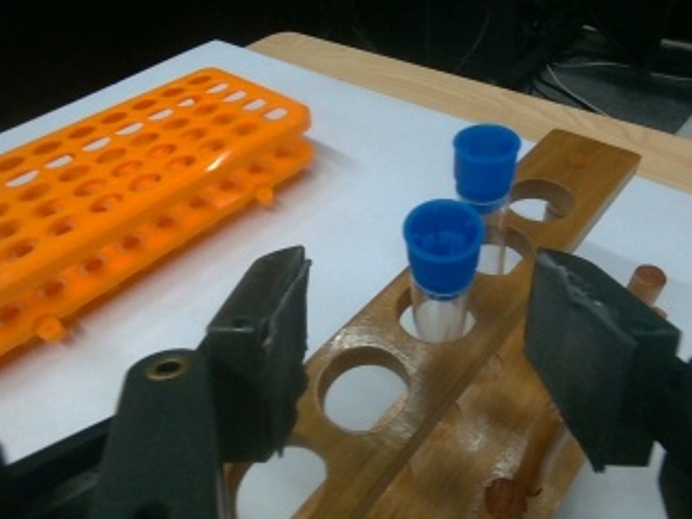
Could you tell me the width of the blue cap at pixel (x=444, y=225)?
1.5 cm
